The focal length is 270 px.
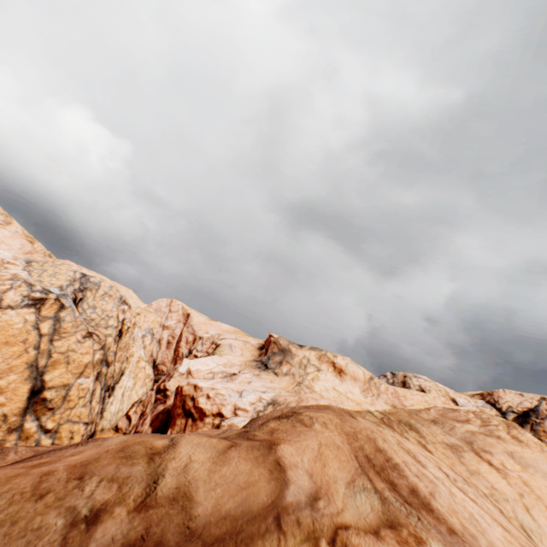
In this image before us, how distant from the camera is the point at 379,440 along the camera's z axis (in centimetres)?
657

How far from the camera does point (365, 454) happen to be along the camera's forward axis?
5.85 meters

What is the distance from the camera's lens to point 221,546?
10.6 ft

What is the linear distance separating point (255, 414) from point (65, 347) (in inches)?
736

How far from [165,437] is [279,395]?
22.4m

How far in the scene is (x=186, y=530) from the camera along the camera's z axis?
325 centimetres

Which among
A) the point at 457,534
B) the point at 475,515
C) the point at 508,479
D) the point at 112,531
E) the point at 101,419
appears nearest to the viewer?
the point at 112,531

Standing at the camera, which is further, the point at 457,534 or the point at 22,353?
the point at 22,353

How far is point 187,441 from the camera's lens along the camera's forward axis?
194 inches

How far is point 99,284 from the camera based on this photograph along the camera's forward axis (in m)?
31.0

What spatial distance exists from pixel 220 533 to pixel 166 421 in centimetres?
2889

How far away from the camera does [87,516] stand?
10.7 ft

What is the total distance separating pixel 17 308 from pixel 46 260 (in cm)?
719

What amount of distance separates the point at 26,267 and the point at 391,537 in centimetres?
3348

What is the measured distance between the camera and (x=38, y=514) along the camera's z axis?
3369mm

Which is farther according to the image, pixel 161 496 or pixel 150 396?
pixel 150 396

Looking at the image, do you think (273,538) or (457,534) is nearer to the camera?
(273,538)

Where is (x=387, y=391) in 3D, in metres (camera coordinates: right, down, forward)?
(14.74, 15.30, 35.34)

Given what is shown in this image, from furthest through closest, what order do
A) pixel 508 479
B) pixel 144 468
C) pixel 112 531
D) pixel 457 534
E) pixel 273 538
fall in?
pixel 508 479
pixel 457 534
pixel 144 468
pixel 273 538
pixel 112 531

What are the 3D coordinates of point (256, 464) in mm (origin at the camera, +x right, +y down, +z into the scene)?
(-262, 3001, 4297)

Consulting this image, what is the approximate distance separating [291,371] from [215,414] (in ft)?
39.2

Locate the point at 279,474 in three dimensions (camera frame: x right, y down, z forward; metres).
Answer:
(0.09, 3.11, 4.22)

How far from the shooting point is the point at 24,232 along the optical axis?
95.1ft
